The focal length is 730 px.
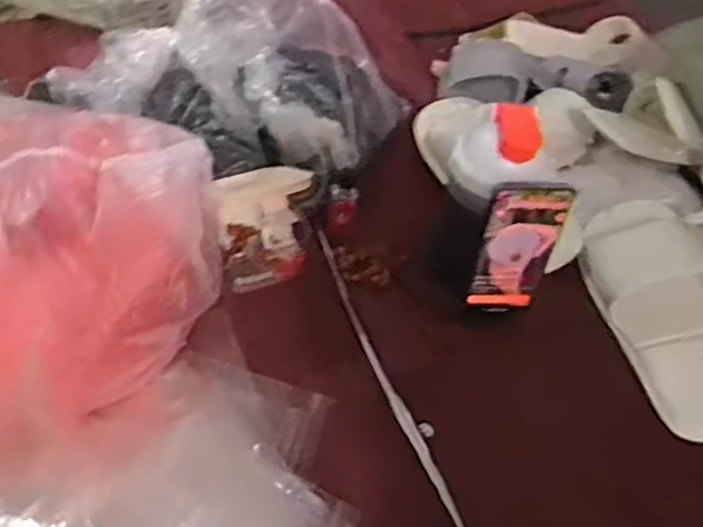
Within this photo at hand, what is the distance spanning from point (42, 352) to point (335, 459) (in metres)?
0.268

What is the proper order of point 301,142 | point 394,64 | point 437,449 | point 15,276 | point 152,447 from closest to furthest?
1. point 15,276
2. point 152,447
3. point 437,449
4. point 301,142
5. point 394,64

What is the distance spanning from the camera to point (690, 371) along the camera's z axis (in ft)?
2.528

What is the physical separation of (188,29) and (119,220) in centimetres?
32.0

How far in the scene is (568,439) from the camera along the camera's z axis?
718 millimetres

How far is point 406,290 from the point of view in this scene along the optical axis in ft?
2.640

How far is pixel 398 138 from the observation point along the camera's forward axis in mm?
998

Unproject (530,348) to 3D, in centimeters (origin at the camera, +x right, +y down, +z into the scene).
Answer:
(18.1, 8.7, 77.7)

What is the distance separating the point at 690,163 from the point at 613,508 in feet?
1.728

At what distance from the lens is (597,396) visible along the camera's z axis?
2.479 ft

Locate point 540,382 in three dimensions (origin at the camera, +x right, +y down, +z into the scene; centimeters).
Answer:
(18.6, 11.9, 75.4)

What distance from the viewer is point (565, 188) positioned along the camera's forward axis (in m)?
0.707

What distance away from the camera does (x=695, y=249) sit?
0.836 metres

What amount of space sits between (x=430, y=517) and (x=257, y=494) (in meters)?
0.148

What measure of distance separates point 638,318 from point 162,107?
0.574 metres

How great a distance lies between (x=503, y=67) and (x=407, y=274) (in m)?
0.514

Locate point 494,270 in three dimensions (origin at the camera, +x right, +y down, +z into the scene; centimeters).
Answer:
(14.2, 0.7, 76.3)

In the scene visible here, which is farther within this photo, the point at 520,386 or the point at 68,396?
the point at 520,386

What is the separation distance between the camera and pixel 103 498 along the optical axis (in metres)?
0.567

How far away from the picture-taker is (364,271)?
0.811m

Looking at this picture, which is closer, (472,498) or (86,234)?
(86,234)

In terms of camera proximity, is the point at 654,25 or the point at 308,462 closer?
the point at 308,462

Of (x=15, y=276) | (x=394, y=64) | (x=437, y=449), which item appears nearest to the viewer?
(x=15, y=276)
